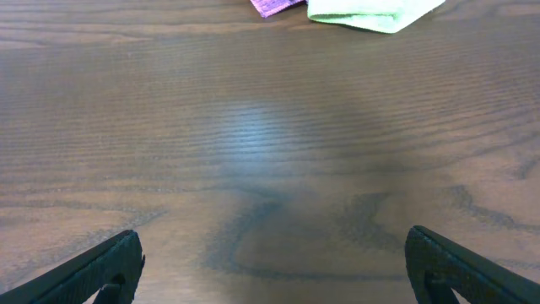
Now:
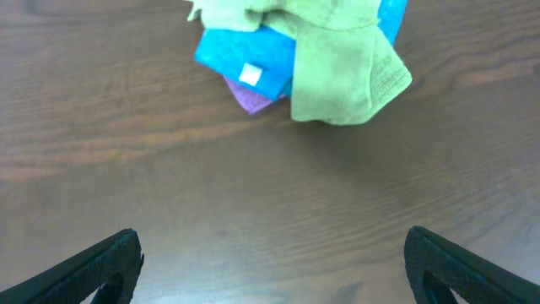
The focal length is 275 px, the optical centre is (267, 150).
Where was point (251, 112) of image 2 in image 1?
[264, 14]
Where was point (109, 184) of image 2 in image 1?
[90, 62]
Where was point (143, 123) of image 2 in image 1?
[144, 16]
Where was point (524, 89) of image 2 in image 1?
out of view
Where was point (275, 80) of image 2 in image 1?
out of view
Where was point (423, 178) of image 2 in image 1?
[463, 89]
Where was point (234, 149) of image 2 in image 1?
[240, 44]
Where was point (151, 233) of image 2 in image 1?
[123, 111]
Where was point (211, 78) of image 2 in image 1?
out of view
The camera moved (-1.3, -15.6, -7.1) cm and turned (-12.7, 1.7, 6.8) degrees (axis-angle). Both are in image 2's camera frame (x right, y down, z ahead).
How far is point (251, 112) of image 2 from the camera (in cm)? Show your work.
Match in image 1: (264, 14)
Lens distortion: small
Without the rotation = (264, 14) rotated by (12.7, -1.7, -6.8) degrees = (232, -71)
Parallax in y = -71 - 112 = -183 px
Pixels from centre = -71 - 150 = -221 px
Depth = (focal length * move down - pixels from centre * move ahead) / parallax = (275 * (-15.6) - (-221) * (-7.1)) / (-183) = (-4290 - 1569.1) / (-183) = -5859.1 / (-183) = 32.0 cm
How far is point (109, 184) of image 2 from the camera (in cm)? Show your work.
Match in image 1: (90, 62)
Lens distortion: small
Without the rotation = (90, 62) rotated by (12.7, -1.7, -6.8) degrees = (46, 12)
Parallax in y = 12 - 184 = -172 px
Pixels from centre = 12 - 150 = -138 px
Depth = (focal length * move down - pixels from centre * move ahead) / parallax = (275 * (-15.6) - (-138) * (-7.1)) / (-172) = (-4290 - 979.8) / (-172) = -5269.8 / (-172) = 30.6 cm
